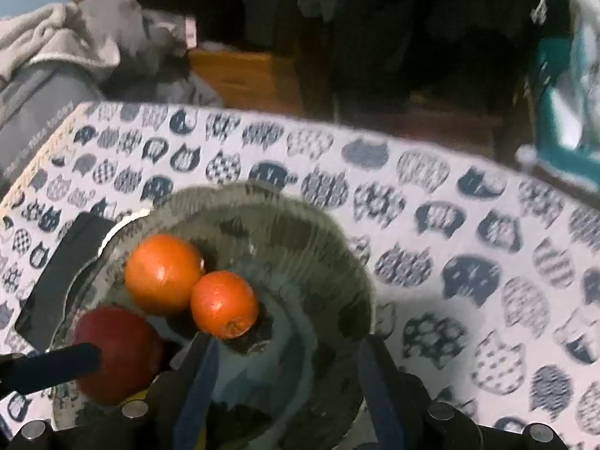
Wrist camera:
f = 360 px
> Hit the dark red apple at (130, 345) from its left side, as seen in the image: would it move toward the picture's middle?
yes
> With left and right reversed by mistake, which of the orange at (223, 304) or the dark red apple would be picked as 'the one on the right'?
the dark red apple
